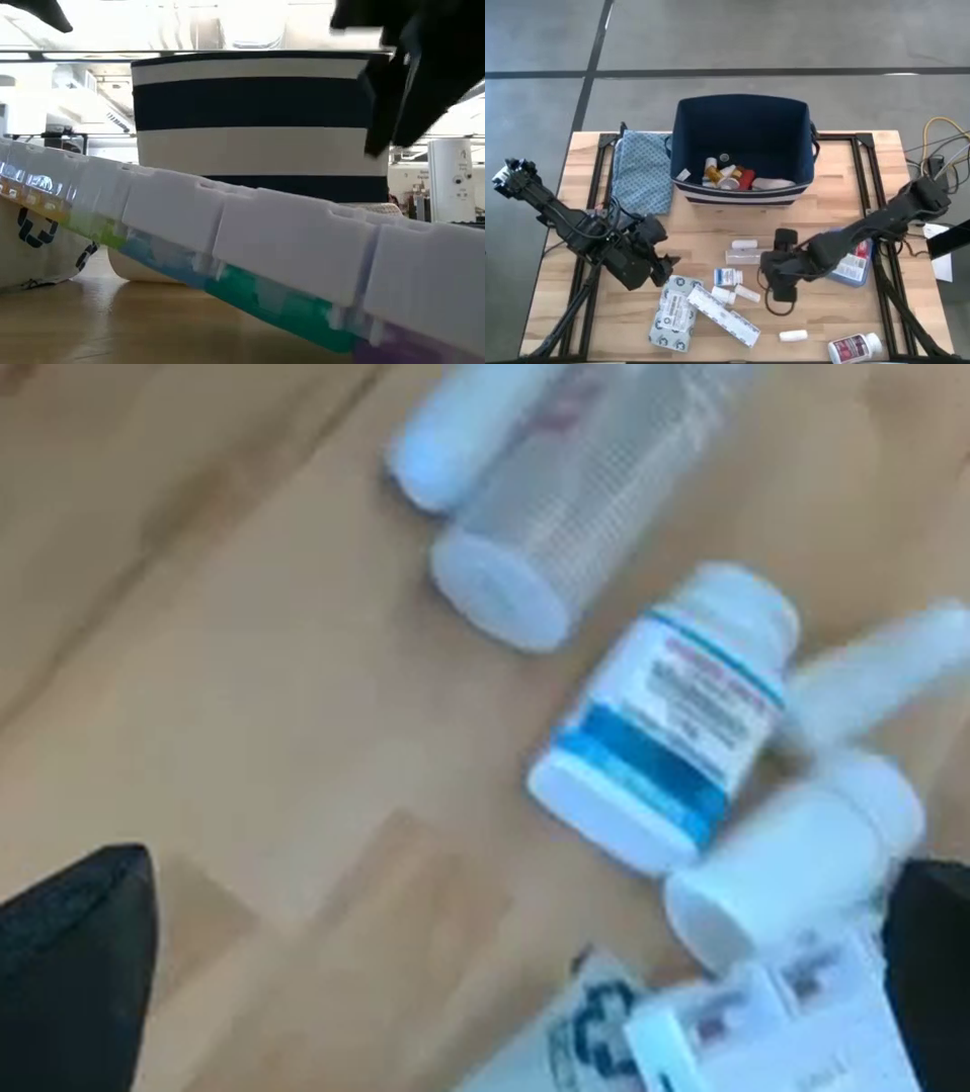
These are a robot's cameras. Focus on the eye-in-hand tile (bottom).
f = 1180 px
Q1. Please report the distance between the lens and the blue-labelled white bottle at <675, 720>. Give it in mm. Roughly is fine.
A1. 330 millimetres

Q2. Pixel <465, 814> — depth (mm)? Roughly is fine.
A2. 348 millimetres

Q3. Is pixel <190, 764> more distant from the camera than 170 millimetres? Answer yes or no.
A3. Yes

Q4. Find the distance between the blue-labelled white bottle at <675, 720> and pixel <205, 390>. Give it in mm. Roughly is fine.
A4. 179 millimetres

